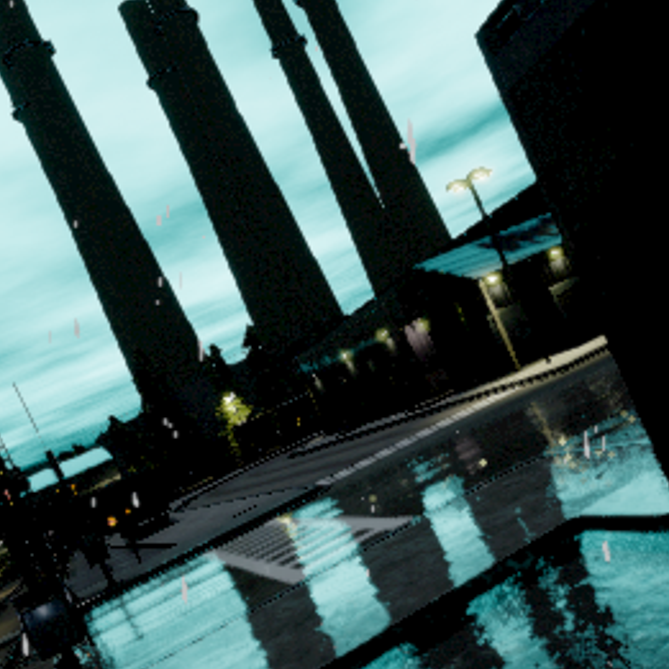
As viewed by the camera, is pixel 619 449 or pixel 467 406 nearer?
pixel 619 449

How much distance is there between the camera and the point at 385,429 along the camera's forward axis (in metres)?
51.4

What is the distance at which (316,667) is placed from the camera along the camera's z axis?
8936 mm

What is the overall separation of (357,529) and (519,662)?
441 inches

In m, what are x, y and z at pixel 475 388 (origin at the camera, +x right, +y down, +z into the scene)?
(8.27, 3.40, 46.55)

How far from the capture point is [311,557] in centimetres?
1778

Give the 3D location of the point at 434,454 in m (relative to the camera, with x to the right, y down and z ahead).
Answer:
(3.32, 4.08, 26.14)

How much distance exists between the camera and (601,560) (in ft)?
30.9

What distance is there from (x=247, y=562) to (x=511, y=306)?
3277 centimetres

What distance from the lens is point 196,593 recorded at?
800 inches

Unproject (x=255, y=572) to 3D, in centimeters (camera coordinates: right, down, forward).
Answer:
(-181, 577, 1926)

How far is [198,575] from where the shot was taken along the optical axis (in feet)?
76.9

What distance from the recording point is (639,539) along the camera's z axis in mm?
9494

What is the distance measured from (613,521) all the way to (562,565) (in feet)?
3.14

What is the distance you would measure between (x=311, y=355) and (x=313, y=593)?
196 feet

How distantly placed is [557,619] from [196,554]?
71.9 ft

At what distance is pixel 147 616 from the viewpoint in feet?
66.4

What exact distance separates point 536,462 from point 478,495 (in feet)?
4.73

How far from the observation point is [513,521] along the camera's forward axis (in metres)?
11.3
